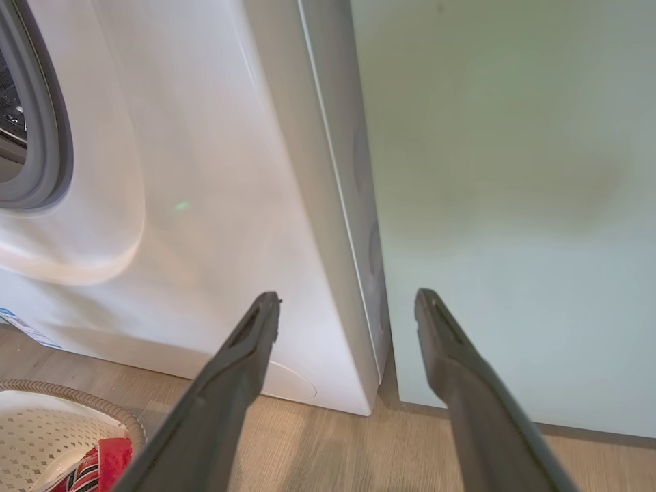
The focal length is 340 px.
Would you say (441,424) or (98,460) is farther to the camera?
(441,424)

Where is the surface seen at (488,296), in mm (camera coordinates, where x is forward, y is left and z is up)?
(199, -97, -31)

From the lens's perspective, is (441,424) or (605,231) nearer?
(605,231)

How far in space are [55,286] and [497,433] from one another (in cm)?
45.2

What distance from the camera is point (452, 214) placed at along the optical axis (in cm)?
16.5

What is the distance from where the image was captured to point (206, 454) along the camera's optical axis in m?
0.06

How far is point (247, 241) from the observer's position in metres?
0.22

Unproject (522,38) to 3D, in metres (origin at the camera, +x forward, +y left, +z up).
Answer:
(0.108, -0.065, 0.070)

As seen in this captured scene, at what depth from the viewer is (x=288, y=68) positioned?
140 millimetres

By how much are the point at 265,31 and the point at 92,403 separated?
0.39 m

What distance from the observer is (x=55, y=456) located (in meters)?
0.44

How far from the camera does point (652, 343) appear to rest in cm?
19.1

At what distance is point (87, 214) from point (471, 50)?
1.005ft

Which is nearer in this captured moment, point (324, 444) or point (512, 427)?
point (512, 427)

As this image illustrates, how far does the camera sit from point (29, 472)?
1.403 ft

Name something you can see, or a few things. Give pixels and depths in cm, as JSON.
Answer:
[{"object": "pale green cabinet panel", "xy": [556, 206], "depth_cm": 14.6}, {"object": "washing machine", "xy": [194, 206], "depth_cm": 20.6}, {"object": "basket", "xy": [44, 424], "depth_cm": 41.2}]

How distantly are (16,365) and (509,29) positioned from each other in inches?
34.71

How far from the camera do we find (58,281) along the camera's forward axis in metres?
0.36
